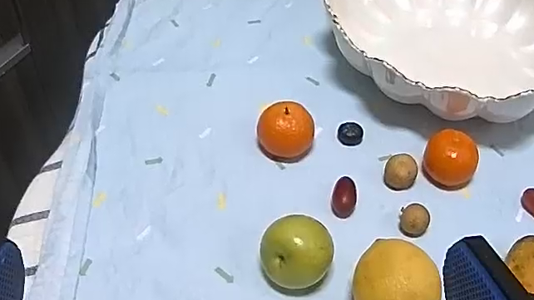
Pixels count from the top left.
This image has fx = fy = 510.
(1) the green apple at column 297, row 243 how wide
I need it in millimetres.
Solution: 45mm
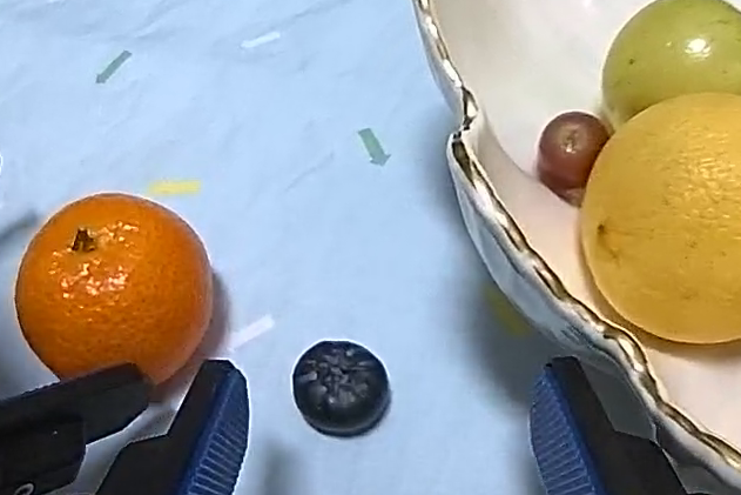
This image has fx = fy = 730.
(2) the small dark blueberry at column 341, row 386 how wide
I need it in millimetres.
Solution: 20mm
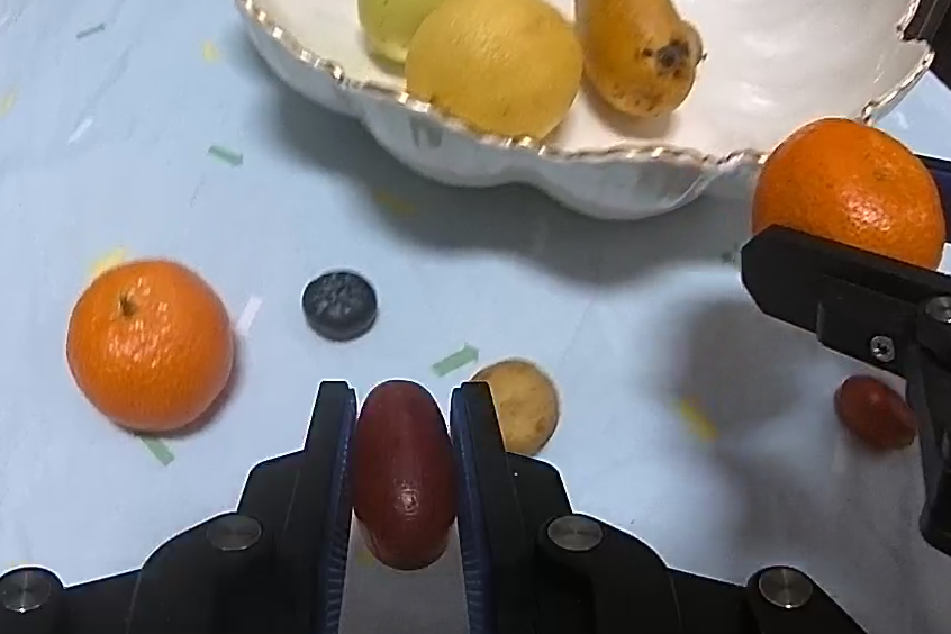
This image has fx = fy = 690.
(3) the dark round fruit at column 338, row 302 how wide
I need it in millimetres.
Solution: 21mm
